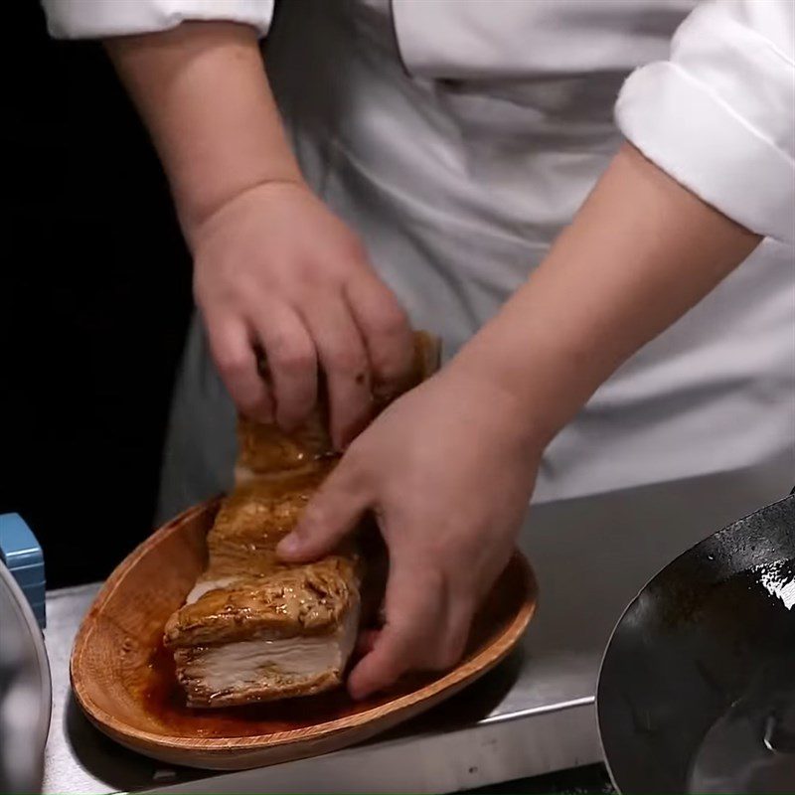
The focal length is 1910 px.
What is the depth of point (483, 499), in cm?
95.9
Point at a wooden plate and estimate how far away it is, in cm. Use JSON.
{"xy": [257, 730], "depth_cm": 93.4}
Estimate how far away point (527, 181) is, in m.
1.185
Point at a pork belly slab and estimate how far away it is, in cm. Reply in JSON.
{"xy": [262, 592], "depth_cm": 94.0}
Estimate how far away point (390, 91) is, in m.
1.215
